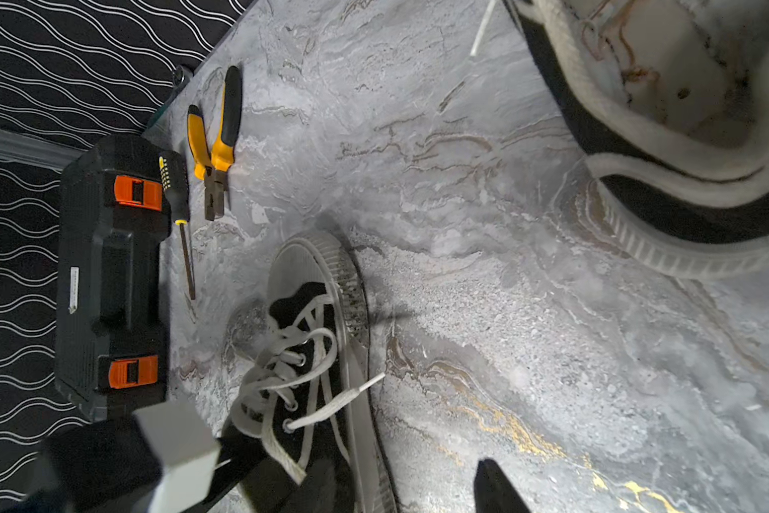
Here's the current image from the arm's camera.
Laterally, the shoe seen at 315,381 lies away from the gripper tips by 2.7 in to the left.
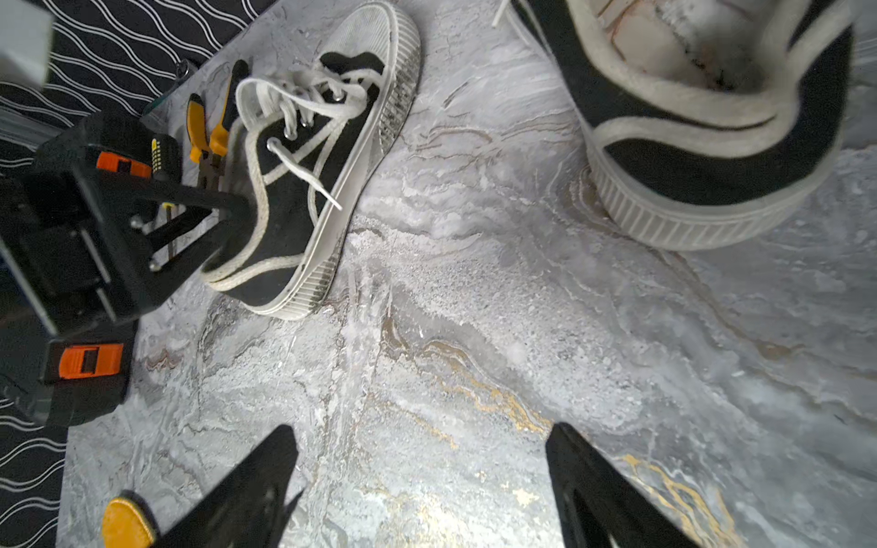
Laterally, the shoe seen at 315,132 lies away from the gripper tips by 3.3 in to the left.
